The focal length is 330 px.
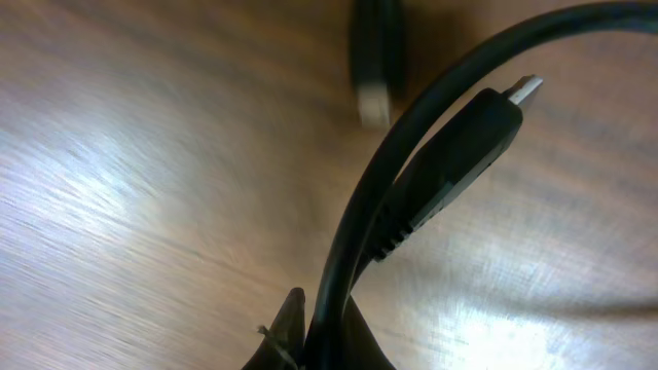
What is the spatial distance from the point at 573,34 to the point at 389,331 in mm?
104

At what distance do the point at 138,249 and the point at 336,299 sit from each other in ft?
0.295

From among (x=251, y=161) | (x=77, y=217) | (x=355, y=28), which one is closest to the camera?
(x=355, y=28)

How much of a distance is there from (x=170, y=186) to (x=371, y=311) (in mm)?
84

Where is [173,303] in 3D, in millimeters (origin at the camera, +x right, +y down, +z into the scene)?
(-62, 49, 135)

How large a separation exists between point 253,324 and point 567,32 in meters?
0.134

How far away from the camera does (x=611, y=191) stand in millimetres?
91

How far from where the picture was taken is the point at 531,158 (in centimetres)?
9.2

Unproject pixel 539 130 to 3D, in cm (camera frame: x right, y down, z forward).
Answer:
(5.7, -1.5, 8.9)

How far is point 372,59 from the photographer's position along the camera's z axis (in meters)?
0.086

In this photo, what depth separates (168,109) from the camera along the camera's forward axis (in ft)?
0.353

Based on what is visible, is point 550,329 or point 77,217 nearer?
point 550,329

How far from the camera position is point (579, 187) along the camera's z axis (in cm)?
9.2

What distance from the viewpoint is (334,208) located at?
0.108 metres

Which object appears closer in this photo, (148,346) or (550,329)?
(550,329)

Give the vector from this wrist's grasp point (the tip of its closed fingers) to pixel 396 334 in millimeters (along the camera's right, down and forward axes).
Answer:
(25, 19, 25)

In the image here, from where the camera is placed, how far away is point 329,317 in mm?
81

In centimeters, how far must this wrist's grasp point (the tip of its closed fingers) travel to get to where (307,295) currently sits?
2.7

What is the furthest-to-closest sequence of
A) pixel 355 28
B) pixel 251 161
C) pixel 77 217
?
pixel 77 217
pixel 251 161
pixel 355 28

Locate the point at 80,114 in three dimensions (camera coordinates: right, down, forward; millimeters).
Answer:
(-85, -24, 114)

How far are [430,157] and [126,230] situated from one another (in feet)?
0.377

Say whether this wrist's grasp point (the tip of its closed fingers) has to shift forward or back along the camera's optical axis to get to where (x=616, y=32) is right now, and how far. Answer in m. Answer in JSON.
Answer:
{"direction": "back", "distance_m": 0.018}

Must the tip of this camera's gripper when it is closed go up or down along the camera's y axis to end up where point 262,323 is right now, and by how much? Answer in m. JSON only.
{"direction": "down", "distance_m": 0.019}

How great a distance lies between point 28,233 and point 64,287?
2.7 centimetres

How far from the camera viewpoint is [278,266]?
0.119 m

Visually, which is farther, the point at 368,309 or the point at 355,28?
the point at 368,309

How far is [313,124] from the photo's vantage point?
0.100 meters
